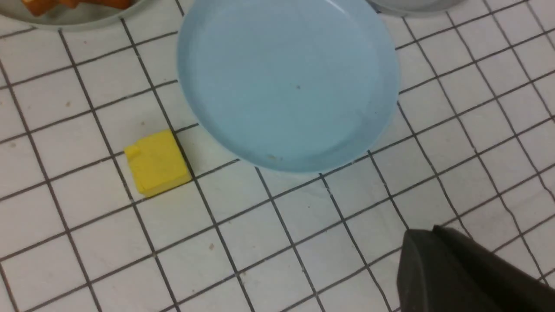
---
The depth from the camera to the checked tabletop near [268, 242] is 312 millimetres.
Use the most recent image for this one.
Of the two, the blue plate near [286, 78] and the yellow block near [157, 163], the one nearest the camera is the yellow block.
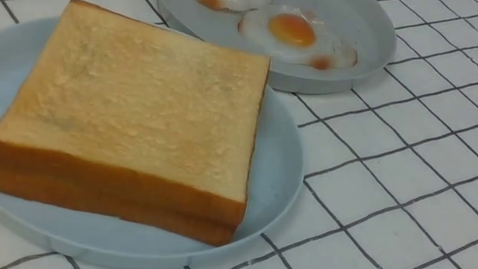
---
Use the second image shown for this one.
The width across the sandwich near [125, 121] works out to 120 millimetres.
